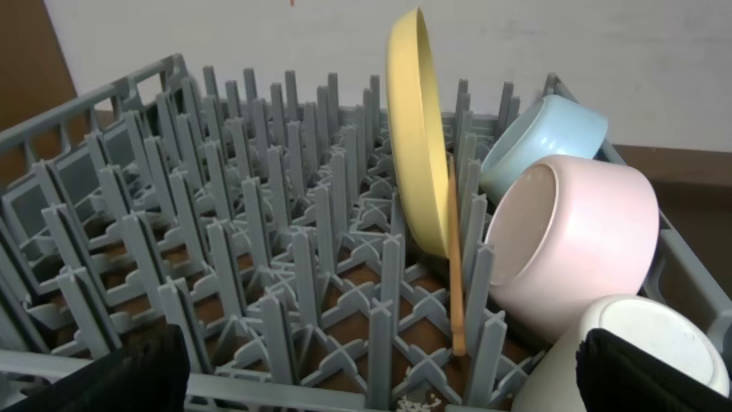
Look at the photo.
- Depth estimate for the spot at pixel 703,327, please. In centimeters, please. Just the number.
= 20.0
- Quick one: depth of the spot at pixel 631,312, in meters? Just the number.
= 0.185
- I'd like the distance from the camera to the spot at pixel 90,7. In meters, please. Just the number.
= 0.594
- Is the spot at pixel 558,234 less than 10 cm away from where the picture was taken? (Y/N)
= N.
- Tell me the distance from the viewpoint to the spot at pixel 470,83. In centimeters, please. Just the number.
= 56.7
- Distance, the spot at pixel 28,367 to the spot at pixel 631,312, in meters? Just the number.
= 0.248
